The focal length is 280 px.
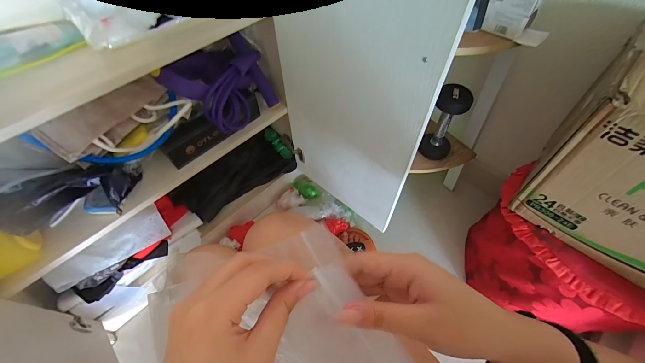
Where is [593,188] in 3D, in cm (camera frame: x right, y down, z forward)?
(43.9, 1.2, 46.0)

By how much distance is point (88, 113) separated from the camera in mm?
523

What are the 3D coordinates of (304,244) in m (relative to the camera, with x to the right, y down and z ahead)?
(-0.014, 0.049, 0.221)

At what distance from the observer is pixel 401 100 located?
18.87 inches

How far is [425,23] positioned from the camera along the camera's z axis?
37.3 centimetres

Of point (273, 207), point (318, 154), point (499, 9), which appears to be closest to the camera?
point (499, 9)

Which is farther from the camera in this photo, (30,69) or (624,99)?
(30,69)

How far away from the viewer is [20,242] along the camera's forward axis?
501 millimetres

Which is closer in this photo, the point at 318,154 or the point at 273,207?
the point at 318,154

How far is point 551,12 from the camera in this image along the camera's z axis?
0.680 m

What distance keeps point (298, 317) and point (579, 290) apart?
58.0 centimetres

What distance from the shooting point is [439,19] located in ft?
1.171

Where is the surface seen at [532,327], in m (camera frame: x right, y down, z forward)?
(0.163, 0.113, 0.220)

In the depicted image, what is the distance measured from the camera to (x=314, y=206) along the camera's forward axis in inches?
37.94

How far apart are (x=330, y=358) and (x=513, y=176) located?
650 mm

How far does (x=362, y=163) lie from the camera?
2.286 feet

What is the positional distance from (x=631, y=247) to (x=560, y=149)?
21.0 centimetres

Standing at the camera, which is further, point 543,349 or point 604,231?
point 604,231

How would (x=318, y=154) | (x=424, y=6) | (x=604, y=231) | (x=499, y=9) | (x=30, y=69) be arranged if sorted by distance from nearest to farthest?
(x=424, y=6), (x=30, y=69), (x=604, y=231), (x=499, y=9), (x=318, y=154)

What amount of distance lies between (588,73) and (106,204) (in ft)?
3.589

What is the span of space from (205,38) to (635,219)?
0.776 m

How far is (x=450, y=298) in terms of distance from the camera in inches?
7.79

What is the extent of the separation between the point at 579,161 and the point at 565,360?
0.359m
